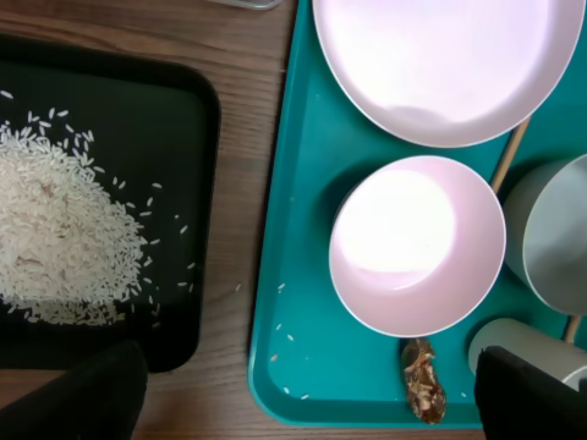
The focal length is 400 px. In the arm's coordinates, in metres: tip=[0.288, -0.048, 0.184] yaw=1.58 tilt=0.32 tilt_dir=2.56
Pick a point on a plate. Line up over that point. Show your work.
Plate: pixel (446, 61)
Spot straight below the gripper: (262, 217)
Offset right in the picture ≈ 0.129 m
Offset up in the picture ≈ 0.109 m
Picture right, in the arm's axes = (cos(yaw), sin(yaw)) = (cos(1.58), sin(1.58)) = (-0.009, 1.000)
Picture up, in the arm's axes = (-sin(yaw), cos(yaw)) = (-1.000, -0.009)
Move = offset right * picture right + offset up * picture up = 0.129 * (-0.009, 1.000) + 0.109 * (-1.000, -0.009) = (-0.110, 0.128) m
New position = tip + move = (0.288, -0.048) + (-0.110, 0.128) = (0.178, 0.080) m
Distance to move = sqrt((-0.110)^2 + 0.128^2) = 0.169 m
Already lined up (within 0.02 m)? 0.169 >= 0.02, so no
